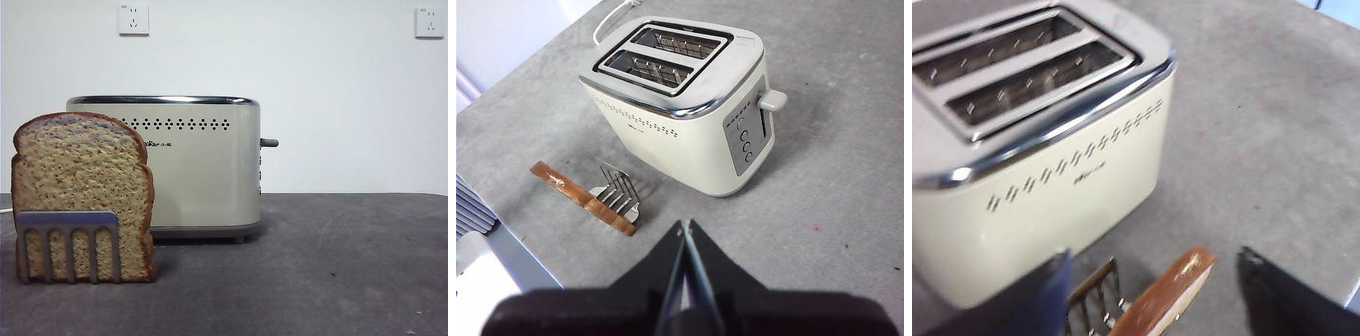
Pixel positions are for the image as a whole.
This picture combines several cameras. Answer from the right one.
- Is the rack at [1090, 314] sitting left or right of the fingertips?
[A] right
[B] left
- B
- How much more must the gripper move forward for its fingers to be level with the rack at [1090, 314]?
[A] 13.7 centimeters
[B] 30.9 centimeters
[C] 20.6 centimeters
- C
